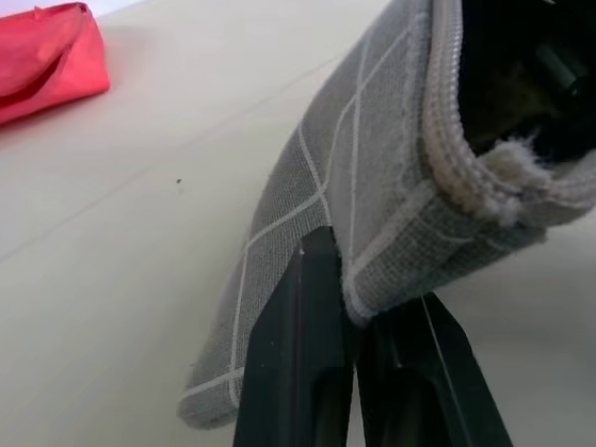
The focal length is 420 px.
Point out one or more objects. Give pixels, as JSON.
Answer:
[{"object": "grey plaid pouch", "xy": [334, 193]}]

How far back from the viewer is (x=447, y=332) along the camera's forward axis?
63mm

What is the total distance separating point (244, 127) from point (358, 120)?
230mm

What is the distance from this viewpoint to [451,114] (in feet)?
0.184

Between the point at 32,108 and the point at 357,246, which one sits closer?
the point at 357,246

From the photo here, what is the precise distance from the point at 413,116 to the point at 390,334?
0.032 m

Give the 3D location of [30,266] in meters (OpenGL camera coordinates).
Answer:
(-0.143, -0.023, -0.230)

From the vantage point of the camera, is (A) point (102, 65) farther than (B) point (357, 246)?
Yes

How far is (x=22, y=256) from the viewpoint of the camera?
0.237 meters

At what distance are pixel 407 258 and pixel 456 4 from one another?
42 mm

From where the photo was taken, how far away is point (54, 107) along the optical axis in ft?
1.273

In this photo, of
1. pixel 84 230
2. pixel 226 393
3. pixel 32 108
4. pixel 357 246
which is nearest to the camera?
pixel 357 246

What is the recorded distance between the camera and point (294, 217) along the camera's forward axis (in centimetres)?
11.8

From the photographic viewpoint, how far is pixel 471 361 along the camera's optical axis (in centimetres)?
6.0

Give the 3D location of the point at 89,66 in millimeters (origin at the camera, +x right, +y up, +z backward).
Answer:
(-181, 136, -368)

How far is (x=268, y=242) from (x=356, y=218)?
0.060m

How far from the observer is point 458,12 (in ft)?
0.215

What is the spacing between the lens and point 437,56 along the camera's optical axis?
0.061 meters
